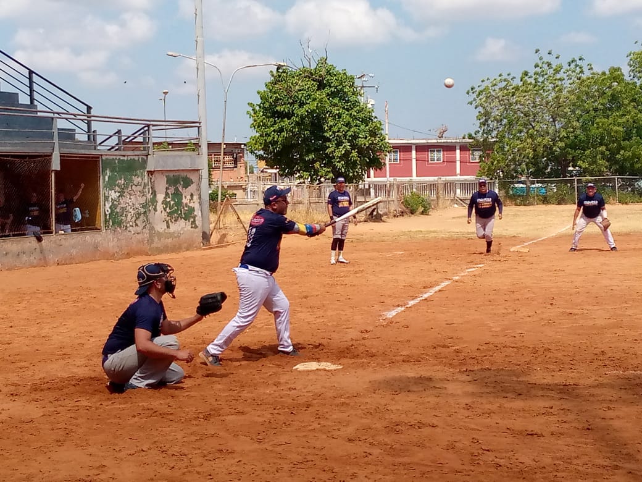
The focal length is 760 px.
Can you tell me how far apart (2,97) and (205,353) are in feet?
62.2

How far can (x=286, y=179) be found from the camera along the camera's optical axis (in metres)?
45.0

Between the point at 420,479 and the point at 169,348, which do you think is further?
the point at 169,348

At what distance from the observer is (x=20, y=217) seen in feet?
72.8

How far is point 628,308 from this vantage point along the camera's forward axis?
36.8 feet

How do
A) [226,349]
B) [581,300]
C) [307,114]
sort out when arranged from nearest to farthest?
[226,349] → [581,300] → [307,114]

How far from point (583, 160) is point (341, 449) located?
49.4m

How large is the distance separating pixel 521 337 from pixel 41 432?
19.2ft

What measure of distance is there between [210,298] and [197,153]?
18.2 m

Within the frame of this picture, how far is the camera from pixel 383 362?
8.44m

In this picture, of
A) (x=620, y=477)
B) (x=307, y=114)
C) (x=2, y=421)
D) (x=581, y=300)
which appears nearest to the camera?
(x=620, y=477)

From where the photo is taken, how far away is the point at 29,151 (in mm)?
20125

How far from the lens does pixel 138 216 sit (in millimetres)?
23359

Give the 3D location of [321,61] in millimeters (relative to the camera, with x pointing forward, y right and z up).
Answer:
(39500, 16, 9286)

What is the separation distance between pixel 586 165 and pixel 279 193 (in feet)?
151

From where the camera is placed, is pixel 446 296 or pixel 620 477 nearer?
pixel 620 477

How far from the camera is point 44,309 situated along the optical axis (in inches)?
524

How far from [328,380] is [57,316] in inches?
260

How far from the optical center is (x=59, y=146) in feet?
73.4

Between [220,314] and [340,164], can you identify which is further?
[340,164]

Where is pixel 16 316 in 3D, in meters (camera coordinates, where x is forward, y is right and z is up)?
(12.69, -5.06, -1.25)

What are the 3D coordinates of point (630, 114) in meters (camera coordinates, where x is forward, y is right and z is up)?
(50.09, 20.33, 8.33)

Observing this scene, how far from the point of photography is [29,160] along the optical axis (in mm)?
21141
